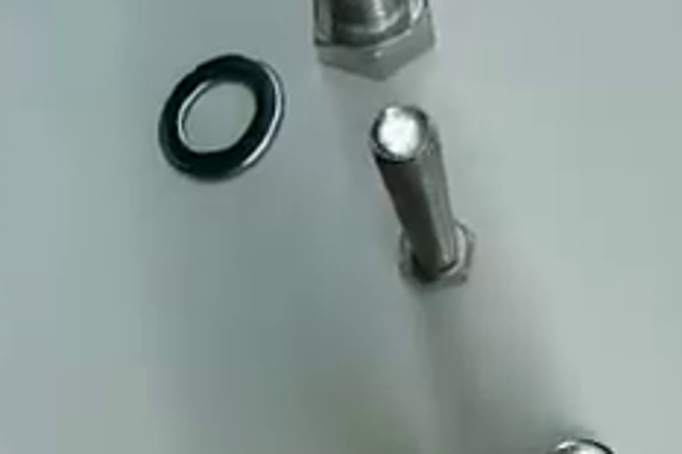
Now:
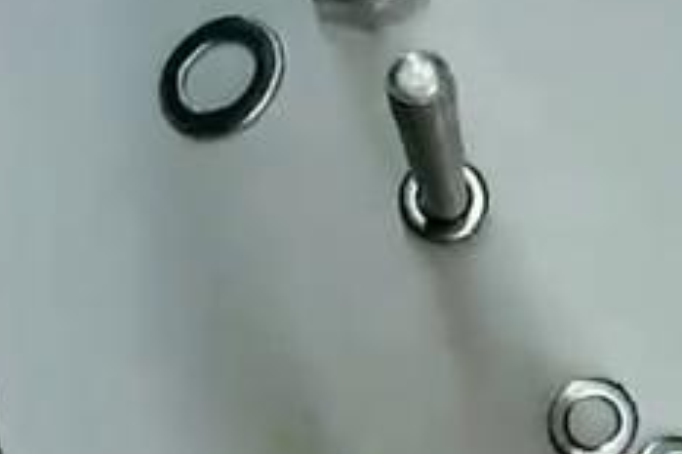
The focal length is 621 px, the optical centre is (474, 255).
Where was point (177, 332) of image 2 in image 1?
[169, 373]
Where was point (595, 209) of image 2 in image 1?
[591, 270]
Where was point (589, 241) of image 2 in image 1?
[584, 302]
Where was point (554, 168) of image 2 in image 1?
[551, 227]
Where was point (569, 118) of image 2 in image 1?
[569, 176]
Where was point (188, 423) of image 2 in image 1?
out of view
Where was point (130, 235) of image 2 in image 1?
[126, 273]
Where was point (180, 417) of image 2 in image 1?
out of view
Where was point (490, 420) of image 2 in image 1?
out of view
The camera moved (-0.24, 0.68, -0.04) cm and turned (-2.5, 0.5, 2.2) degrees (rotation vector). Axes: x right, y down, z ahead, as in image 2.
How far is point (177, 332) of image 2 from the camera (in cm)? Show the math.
Same point in image 1: (169, 373)
Lens distortion: too large to triangulate
Depth by eye ≈ 13.5 cm
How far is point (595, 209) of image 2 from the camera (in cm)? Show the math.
Same point in image 1: (591, 270)
Lens distortion: small
Without the rotation = (591, 270) rotated by (2.5, -0.5, -2.2) degrees = (585, 239)
Disparity in y = 239 − 209 = 30 px
Pixels from centre = 239 − 255 = -16 px
Depth = (focal length × move down − pixels from centre × move ahead) / disparity = (621 × 0.68 − (-16) × (-0.04)) / 30 = (422.28 − 0.64) / 30 = 421.64 / 30 = 14.1 cm
